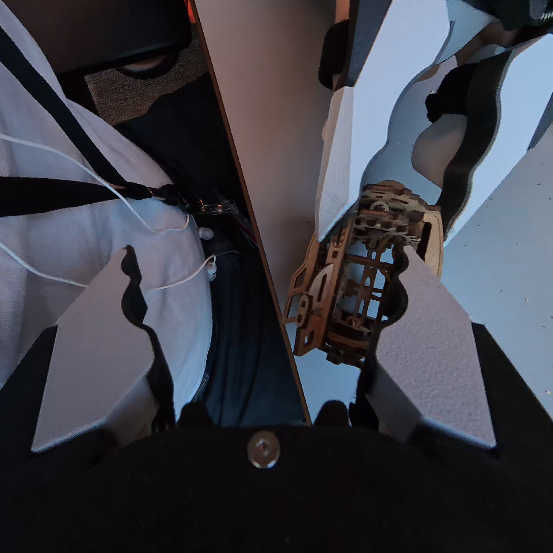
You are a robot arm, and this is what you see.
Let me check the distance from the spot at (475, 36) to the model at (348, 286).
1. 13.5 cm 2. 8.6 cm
1
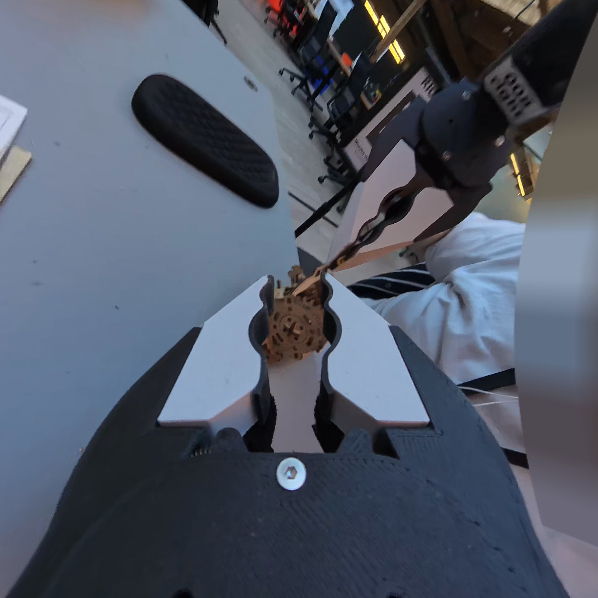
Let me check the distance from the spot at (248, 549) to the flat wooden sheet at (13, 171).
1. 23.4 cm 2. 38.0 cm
1
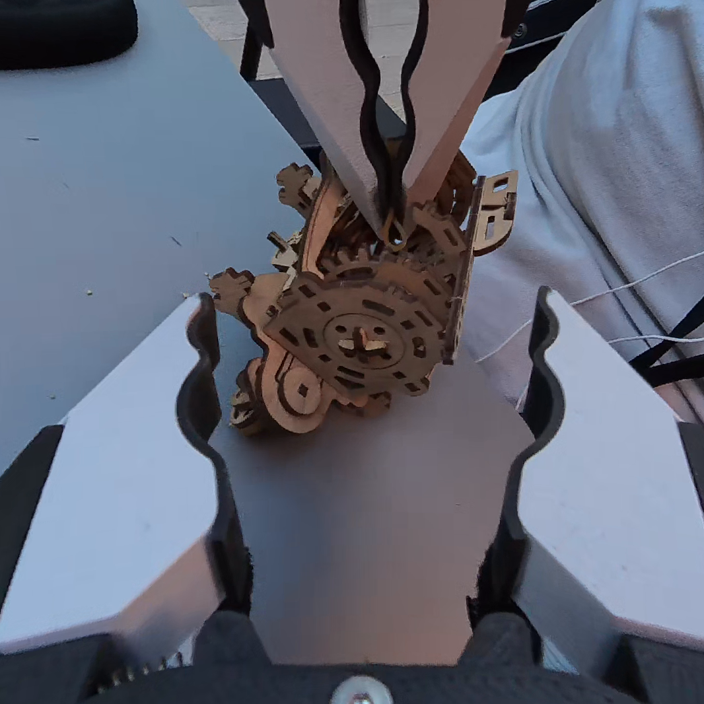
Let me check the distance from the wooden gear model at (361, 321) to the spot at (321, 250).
3.1 cm
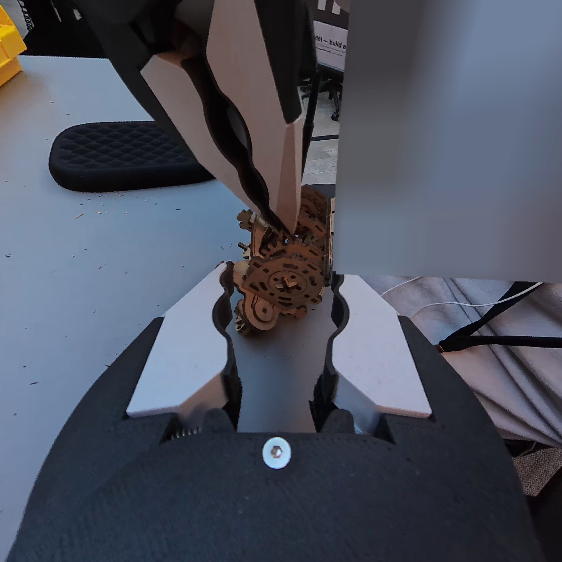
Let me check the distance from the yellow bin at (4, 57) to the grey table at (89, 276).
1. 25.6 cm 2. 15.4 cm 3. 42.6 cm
3
